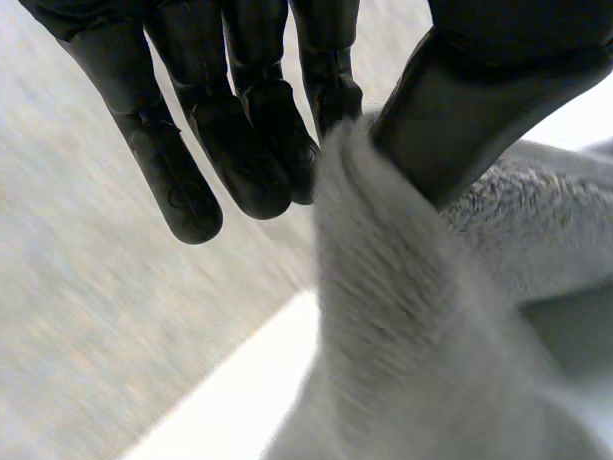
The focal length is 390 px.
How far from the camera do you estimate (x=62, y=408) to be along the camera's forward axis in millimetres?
537

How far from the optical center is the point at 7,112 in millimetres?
534

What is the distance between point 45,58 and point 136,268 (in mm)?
321

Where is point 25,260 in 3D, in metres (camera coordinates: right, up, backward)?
(-0.381, -0.041, -0.532)

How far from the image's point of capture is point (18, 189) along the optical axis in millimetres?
533

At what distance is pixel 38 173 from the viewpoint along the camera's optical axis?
0.54 m

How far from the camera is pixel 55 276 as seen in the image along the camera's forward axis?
543mm

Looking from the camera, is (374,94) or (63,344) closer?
(63,344)

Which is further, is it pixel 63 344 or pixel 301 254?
pixel 301 254

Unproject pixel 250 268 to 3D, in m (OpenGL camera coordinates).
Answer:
(-0.092, -0.064, -0.647)

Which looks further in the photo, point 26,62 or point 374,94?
point 374,94

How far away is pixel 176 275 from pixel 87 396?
0.673 ft

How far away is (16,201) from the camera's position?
53.2cm

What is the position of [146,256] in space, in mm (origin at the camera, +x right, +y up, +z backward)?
(-240, -40, -589)

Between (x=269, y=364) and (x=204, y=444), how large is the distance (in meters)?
0.13

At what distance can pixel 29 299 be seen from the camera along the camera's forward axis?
1.742ft

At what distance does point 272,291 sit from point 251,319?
0.187 ft

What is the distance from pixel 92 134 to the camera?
57.1cm

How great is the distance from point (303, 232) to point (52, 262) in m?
0.38

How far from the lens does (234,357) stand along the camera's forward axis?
2.046 feet

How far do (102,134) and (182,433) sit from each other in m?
0.44
